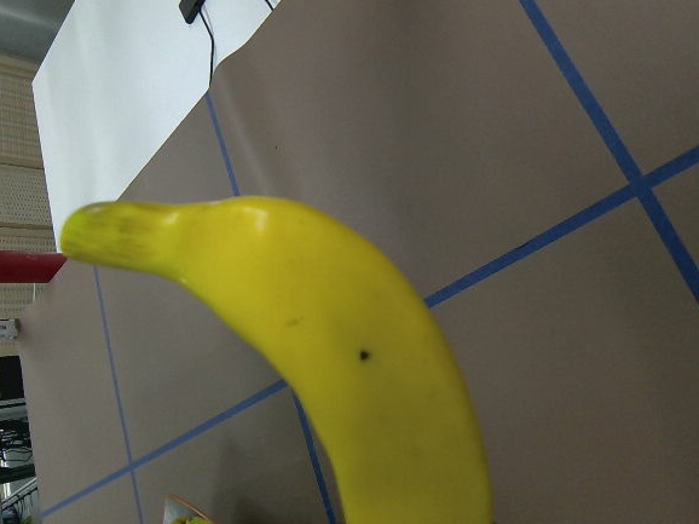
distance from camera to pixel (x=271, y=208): 0.135 m.
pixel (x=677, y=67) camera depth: 0.365 m.
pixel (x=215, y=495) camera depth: 0.711 m.
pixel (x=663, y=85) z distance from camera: 0.371 m.
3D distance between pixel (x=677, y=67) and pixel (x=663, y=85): 0.014 m.
